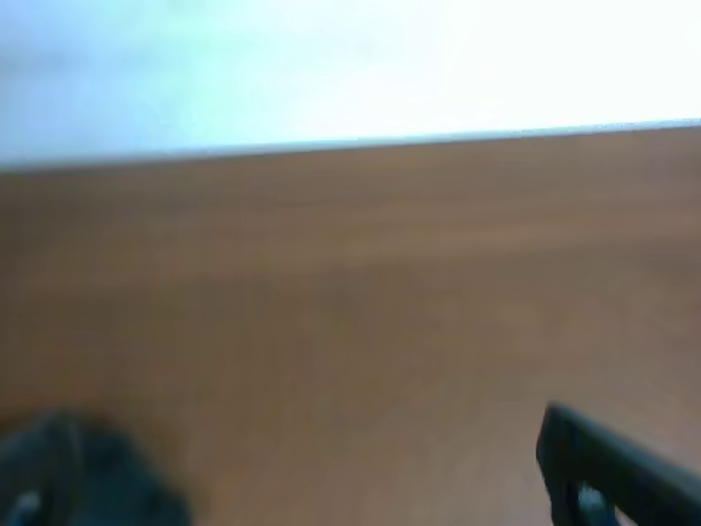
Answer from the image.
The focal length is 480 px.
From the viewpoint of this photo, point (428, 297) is 45.0 centimeters away.
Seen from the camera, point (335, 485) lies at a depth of 36.6 centimeters.
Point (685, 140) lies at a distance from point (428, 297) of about 38.0 centimeters.
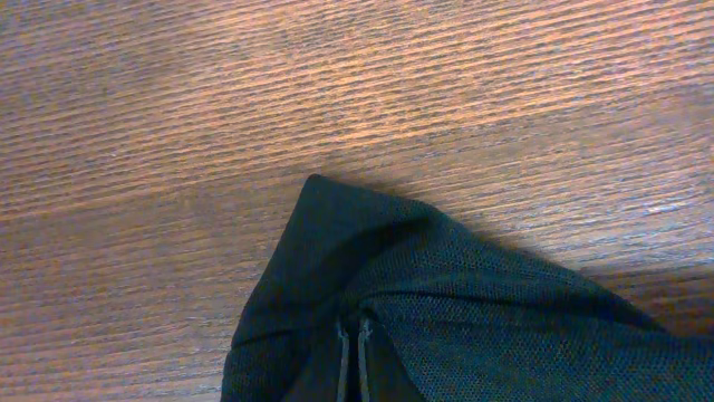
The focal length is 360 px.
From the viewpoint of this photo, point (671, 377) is 9.2 centimeters away.
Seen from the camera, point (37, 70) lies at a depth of 12.4 centimeters.
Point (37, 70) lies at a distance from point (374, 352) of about 14.7 centimeters.
